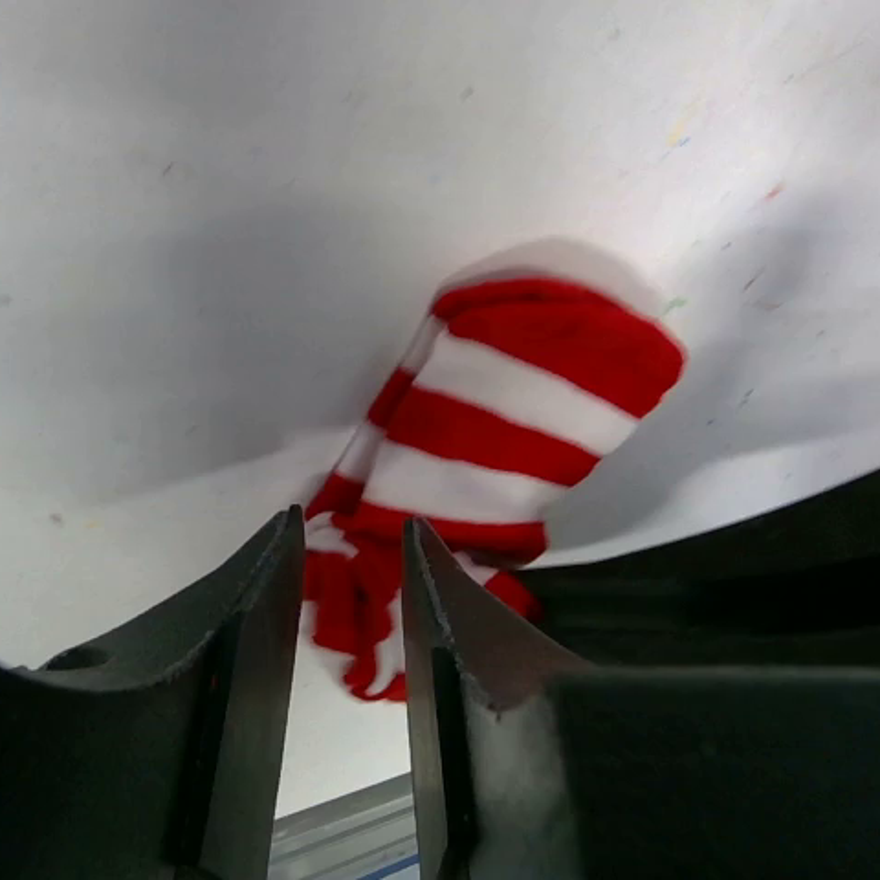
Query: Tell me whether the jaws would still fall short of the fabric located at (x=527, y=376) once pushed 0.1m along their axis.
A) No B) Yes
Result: A
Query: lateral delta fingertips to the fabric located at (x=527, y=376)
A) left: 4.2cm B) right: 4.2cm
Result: B
